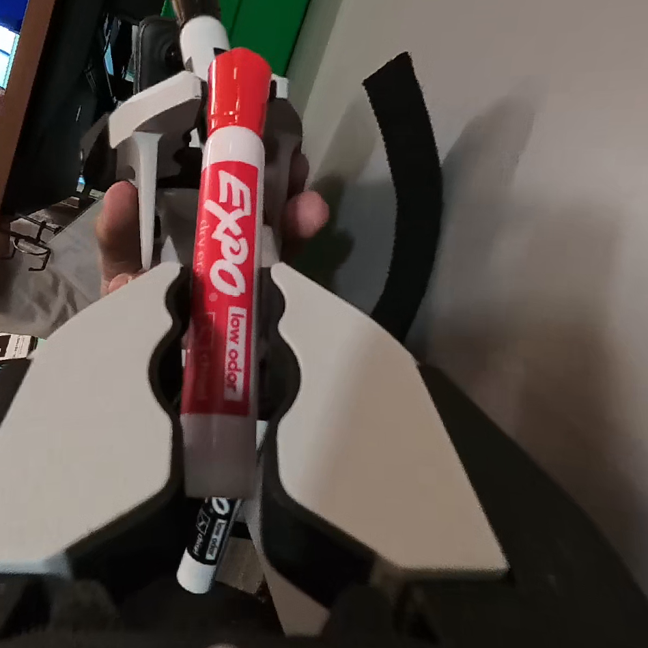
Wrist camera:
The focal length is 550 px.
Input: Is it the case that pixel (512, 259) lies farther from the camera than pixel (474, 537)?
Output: Yes.
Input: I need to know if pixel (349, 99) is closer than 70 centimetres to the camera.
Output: Yes.
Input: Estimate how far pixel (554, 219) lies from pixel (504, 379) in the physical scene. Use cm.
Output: Roughly 3.9 centimetres in a straight line.
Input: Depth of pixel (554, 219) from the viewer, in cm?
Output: Somewhere near 14.0 centimetres.
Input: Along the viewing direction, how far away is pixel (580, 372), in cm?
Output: Depth: 12.3 centimetres.
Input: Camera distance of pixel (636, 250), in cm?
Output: 11.9 centimetres or so.
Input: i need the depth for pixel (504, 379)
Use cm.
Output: Looks like 14.0 centimetres.
